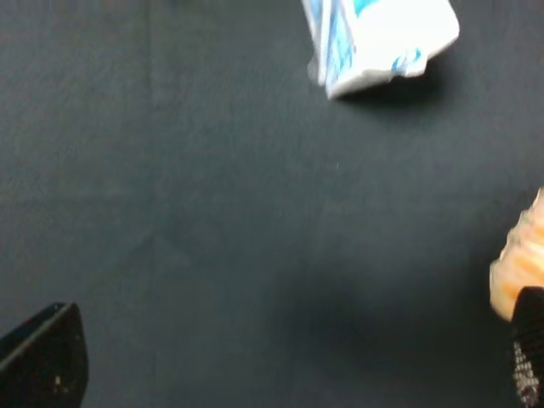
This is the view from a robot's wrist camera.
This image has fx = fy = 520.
(1) Give me the depth of the carton near x=382, y=38. Measure in cm.
Solution: 21.8 centimetres
(2) Pixel x=378, y=30 and the roll near x=519, y=267: which of them is farther from the lens?
Solution: the roll near x=519, y=267
(3) distance camera pixel x=65, y=158
Measure in cm.
Solution: 31.1 centimetres
(4) What's the distance from my viewpoint to pixel x=264, y=297, in cm?
Solution: 32.8 centimetres
